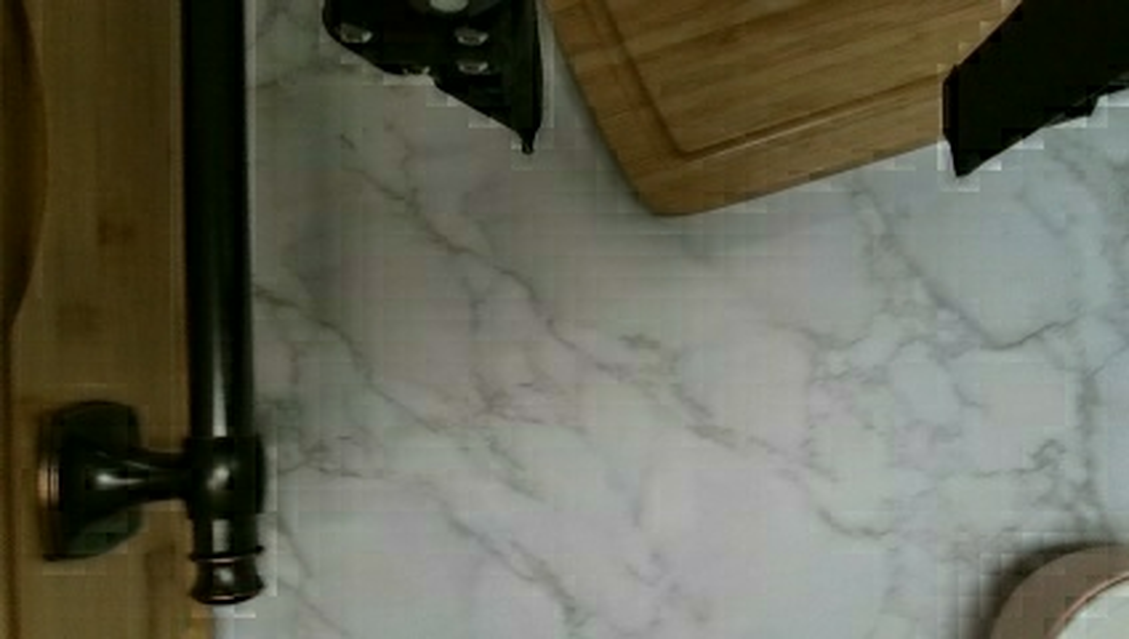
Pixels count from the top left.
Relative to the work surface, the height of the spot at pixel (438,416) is 0.0 cm.
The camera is 36.4 cm above the work surface.
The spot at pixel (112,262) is 7.0 cm above the work surface.
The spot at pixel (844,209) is 0.0 cm above the work surface.
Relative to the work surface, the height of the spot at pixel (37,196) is 10.9 cm.
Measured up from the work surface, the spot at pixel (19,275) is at 11.9 cm.
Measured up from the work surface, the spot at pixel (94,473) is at 10.3 cm.
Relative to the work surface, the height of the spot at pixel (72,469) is 10.7 cm.
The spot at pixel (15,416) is 12.3 cm above the work surface.
